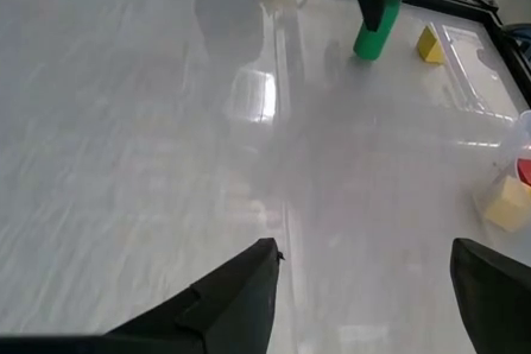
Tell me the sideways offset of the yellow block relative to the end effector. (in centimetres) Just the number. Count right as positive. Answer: +11.4
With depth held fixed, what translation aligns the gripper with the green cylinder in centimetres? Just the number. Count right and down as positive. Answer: (+4.2, -7.0)
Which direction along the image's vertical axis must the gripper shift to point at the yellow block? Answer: up
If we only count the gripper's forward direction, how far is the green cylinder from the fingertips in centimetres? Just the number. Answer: 34.0
